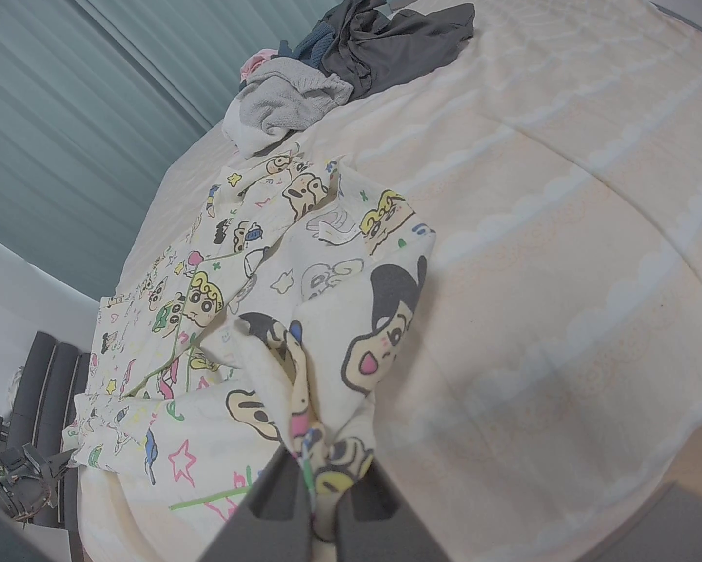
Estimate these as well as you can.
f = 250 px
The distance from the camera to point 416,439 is 11 centimetres.
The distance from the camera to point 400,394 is 12 centimetres.
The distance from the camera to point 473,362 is 11 centimetres.
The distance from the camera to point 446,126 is 22 centimetres.
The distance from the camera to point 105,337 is 34 centimetres.
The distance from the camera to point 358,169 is 24 centimetres.
